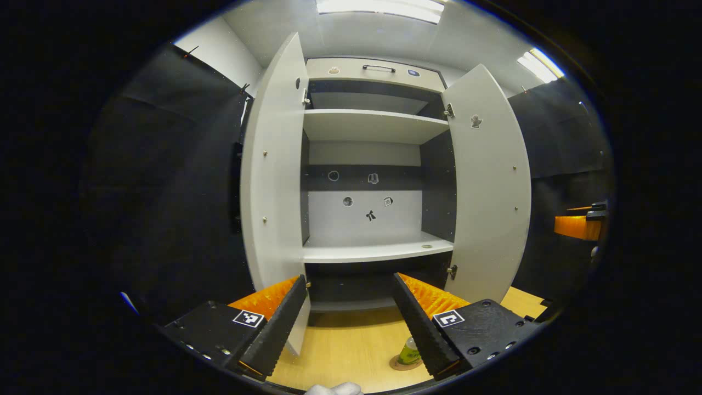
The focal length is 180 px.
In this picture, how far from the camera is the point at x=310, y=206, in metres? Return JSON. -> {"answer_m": 0.684}
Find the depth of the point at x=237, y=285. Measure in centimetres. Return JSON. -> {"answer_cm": 75.8}
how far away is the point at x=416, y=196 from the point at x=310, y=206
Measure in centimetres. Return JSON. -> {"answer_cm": 45.2}
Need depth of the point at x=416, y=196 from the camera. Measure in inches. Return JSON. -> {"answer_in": 28.5}
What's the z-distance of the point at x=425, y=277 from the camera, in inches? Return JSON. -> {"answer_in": 23.4}
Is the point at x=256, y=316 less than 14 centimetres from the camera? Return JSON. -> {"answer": true}
